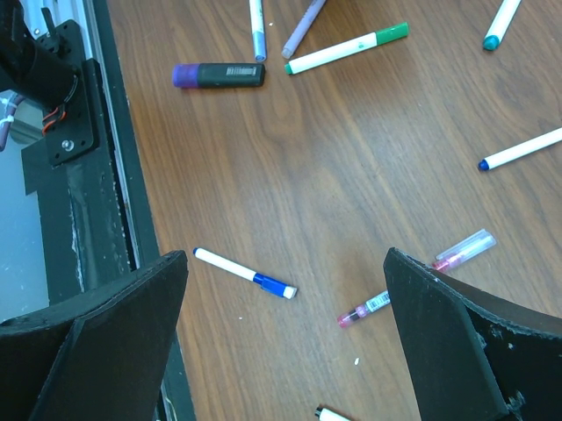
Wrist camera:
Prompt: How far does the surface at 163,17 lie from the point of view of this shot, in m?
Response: 0.425 m.

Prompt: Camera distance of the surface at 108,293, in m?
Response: 0.095 m.

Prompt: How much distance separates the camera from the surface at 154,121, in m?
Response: 0.398 m.

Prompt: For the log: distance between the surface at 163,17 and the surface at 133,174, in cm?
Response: 20.4 cm.

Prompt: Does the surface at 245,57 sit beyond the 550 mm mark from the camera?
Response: No.

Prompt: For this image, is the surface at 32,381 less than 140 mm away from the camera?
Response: Yes.

